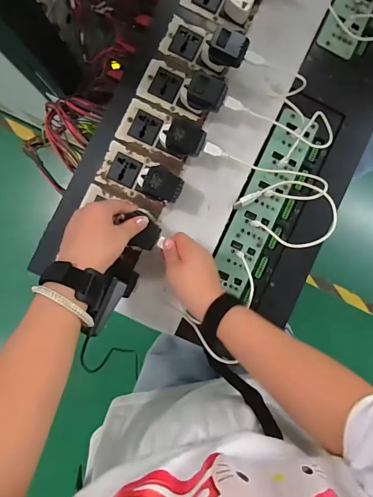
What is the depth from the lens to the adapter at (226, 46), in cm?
47.0
